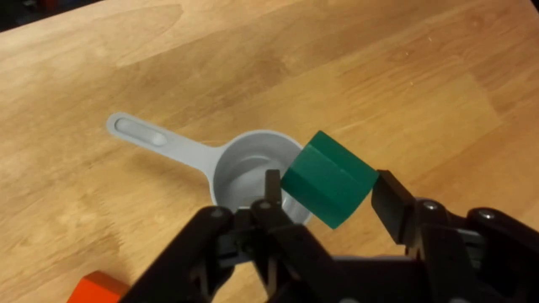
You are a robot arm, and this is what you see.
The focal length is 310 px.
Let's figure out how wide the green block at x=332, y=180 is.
3.9 centimeters
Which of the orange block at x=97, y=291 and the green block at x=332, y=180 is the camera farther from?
My answer is the orange block.
